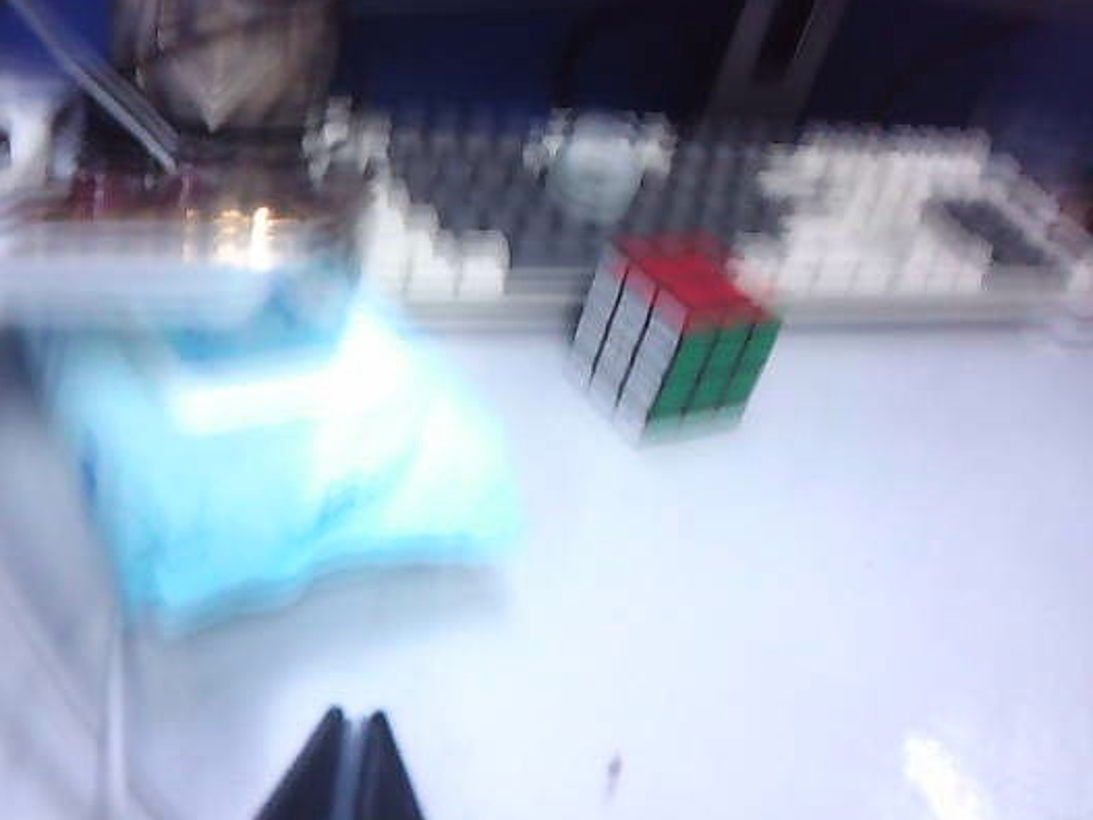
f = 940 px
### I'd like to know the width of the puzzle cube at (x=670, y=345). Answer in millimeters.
It's about 76 millimeters across.

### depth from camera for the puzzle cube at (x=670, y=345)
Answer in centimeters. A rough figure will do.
It's roughly 36 centimeters from the lens.

